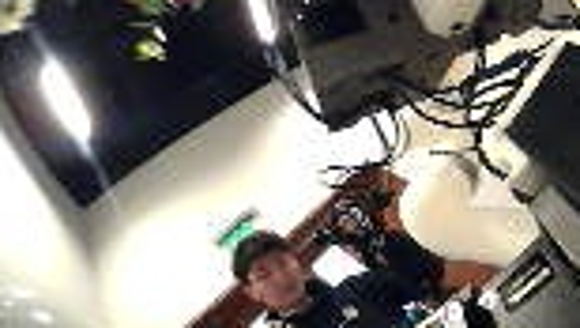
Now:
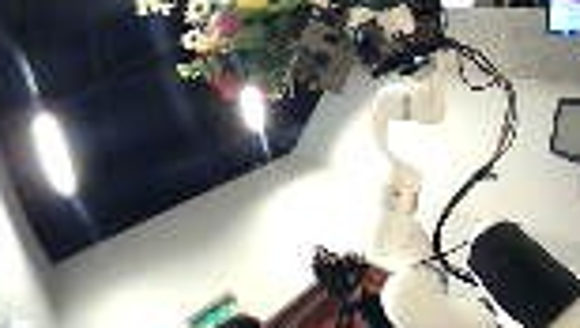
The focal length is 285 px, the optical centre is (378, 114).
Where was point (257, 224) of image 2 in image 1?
[276, 137]
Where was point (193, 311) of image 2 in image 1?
[219, 228]
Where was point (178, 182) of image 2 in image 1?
[195, 104]
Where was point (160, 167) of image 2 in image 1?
[174, 92]
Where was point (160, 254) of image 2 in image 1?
[183, 178]
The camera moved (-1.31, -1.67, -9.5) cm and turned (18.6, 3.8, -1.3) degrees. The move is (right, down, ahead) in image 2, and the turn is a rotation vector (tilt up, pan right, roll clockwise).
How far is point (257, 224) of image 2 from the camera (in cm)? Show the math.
In image 1: (276, 137)
Lens distortion: too large to triangulate
Depth ≈ 212.4 cm
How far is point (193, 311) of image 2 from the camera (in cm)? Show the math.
In image 1: (219, 228)
Lens distortion: too large to triangulate
Depth ≈ 128.9 cm
